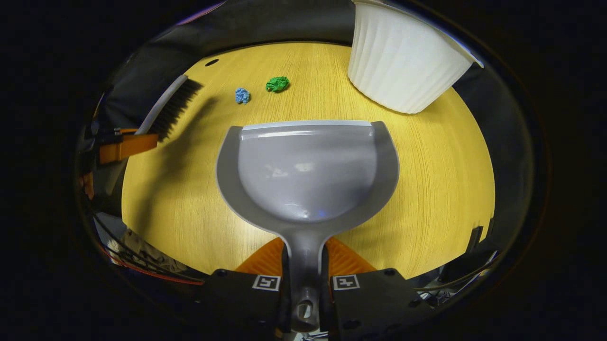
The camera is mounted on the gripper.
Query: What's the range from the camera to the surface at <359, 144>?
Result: The depth at the surface at <359, 144> is 0.180 m.
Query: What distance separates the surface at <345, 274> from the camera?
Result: In camera coordinates, the surface at <345, 274> has a depth of 0.069 m.
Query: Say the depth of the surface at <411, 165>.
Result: Looking through the camera, the surface at <411, 165> is about 0.185 m away.
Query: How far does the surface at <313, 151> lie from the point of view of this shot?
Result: From the look of it, the surface at <313, 151> is 0.183 m from the camera.
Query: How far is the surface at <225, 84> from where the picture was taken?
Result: From the viewpoint of this photo, the surface at <225, 84> is 0.248 m away.
